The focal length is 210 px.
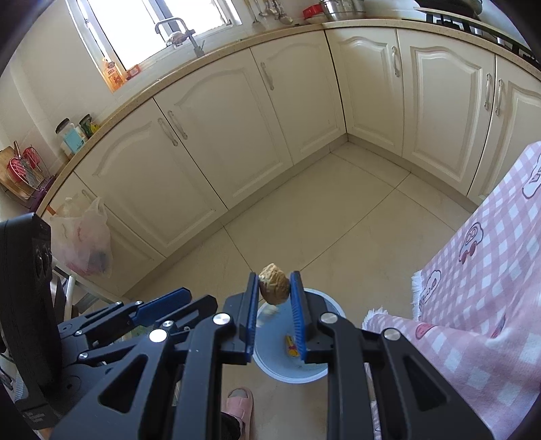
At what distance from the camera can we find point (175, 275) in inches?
40.19

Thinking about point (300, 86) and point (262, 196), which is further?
point (262, 196)

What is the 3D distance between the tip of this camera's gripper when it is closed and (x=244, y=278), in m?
0.789

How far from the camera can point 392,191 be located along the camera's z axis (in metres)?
0.891

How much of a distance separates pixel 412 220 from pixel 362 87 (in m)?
0.686

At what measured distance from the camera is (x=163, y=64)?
84.0 centimetres

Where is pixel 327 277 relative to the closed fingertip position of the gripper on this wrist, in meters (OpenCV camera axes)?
(0.211, 0.157, 0.641)

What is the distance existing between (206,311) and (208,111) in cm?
79.0

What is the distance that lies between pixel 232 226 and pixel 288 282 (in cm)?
99.2

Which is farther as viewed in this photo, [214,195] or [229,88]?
[214,195]

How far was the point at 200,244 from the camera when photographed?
1084 millimetres

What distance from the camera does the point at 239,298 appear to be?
3.78 inches

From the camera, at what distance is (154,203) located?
808mm

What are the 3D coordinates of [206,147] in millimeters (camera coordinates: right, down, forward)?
(-276, -328, 794)

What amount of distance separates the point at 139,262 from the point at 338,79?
56.61 inches

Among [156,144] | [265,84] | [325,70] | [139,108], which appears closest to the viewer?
[139,108]

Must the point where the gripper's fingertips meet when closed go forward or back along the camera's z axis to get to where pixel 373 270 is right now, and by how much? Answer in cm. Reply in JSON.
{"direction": "forward", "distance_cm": 59.0}

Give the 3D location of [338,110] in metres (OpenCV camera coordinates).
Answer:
(0.377, -0.666, 1.019)

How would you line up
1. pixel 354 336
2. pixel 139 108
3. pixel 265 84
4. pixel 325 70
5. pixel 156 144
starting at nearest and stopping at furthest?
pixel 354 336 → pixel 139 108 → pixel 156 144 → pixel 265 84 → pixel 325 70

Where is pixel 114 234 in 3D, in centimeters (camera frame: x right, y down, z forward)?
(-73.0, 3.5, 76.0)

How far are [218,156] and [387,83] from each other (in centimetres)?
83.6

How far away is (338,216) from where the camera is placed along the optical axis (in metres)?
0.913

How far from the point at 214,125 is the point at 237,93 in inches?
6.36

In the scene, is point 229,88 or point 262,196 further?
point 262,196

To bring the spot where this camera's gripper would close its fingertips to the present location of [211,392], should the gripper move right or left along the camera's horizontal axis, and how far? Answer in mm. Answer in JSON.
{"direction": "left", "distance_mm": 18}

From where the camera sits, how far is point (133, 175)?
68.3cm

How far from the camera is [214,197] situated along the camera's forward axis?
0.966 meters
